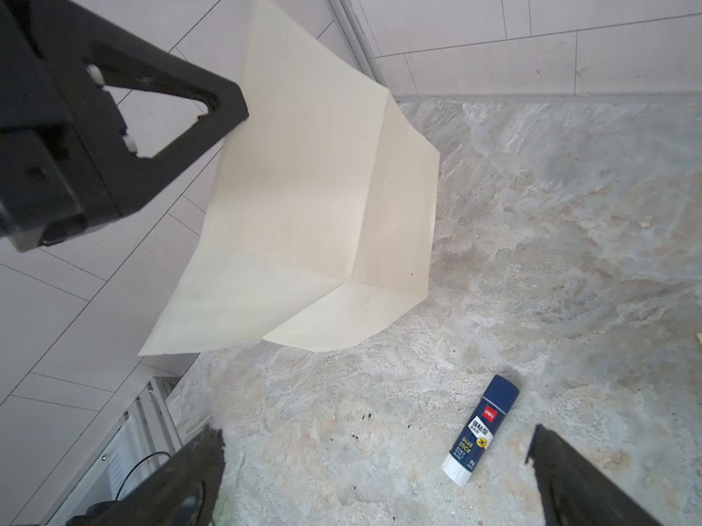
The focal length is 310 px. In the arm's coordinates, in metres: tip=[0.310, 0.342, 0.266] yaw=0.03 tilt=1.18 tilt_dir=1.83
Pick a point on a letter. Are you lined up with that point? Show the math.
Letter: pixel (312, 201)
Spot straight below the gripper: (511, 498)
Gap right in the image ≈ -0.040 m
Gap up in the image ≈ 0.125 m
Image right, in the arm's axes = (cos(yaw), sin(yaw)) = (cos(0.03), sin(0.03)) = (1.000, 0.030)
Image up, in the arm's axes = (-sin(yaw), cos(yaw)) = (-0.030, 1.000)
Move = gap right × image right + gap up × image up = -0.040 × (1.000, 0.030) + 0.125 × (-0.030, 1.000) = (-0.044, 0.124) m
Goal = tip + move = (0.310, 0.342) + (-0.044, 0.124) = (0.266, 0.466) m
Distance to move = √((-0.044)² + 0.124²) = 0.132 m
Lined up (within 0.02 m)? 0.132 ≥ 0.02, so no
